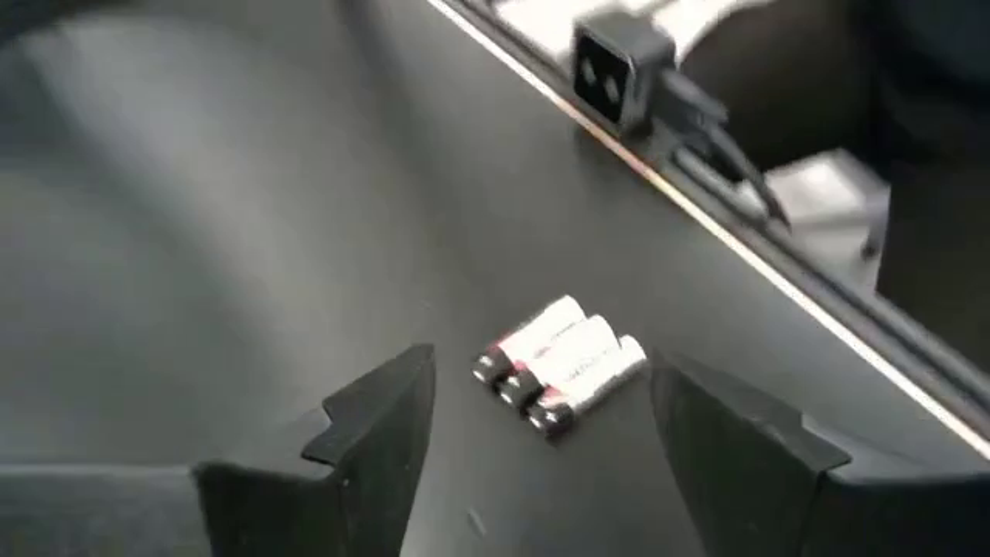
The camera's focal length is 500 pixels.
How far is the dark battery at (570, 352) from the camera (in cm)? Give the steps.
Actual size ≈ 5.7 cm
Edges: (503, 397), (610, 326)
Size in the image = √((610 − 503)² + (397 − 326)²) = 128 px
Distance = focal length × actual size ÷ size in the image = 500 × 5.7 ÷ 128 = 22.3 cm
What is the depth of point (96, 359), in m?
0.251
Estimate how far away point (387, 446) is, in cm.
7.4
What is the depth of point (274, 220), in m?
0.285
